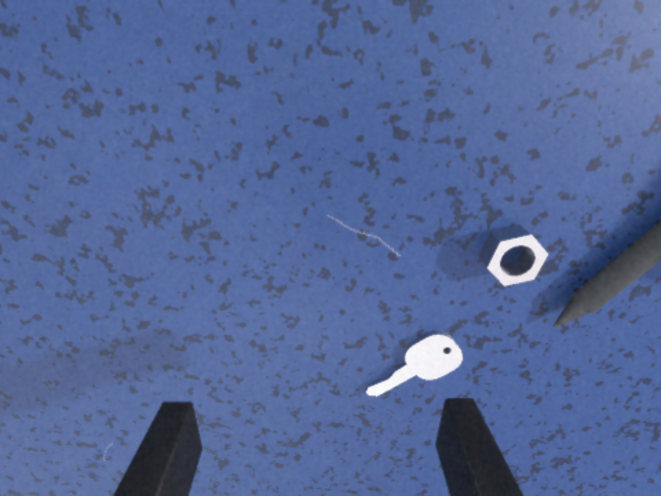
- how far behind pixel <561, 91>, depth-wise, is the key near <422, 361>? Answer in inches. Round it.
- 2 inches
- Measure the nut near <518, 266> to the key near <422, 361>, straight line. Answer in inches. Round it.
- 2 inches
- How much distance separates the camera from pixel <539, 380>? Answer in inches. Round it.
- 7 inches
